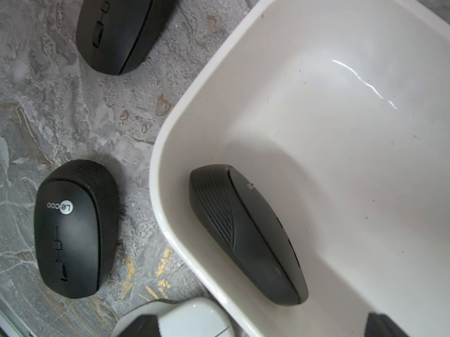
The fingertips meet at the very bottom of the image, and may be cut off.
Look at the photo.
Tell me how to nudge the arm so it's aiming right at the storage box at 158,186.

5.8 centimeters to the left; 1.6 centimeters up

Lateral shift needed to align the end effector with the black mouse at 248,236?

0.9 centimeters to the left

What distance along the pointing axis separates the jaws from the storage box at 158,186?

6.6 centimeters

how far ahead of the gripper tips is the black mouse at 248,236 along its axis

5.2 centimeters

